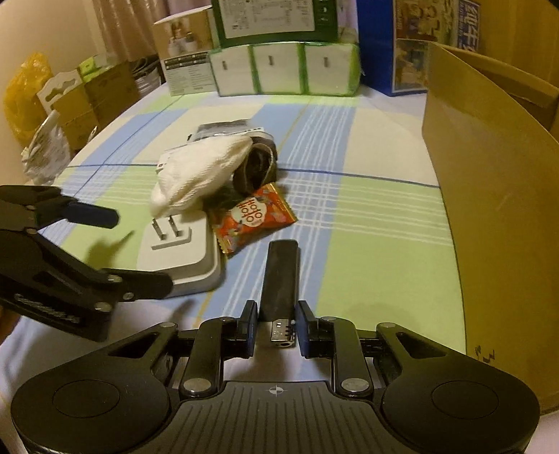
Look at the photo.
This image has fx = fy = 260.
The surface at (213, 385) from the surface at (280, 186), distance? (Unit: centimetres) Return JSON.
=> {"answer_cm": 22.5}
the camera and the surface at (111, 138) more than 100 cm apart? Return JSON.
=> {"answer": false}
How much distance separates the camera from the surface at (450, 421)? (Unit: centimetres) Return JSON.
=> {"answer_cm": 3.7}
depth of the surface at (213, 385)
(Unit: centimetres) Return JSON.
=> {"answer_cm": 5.5}
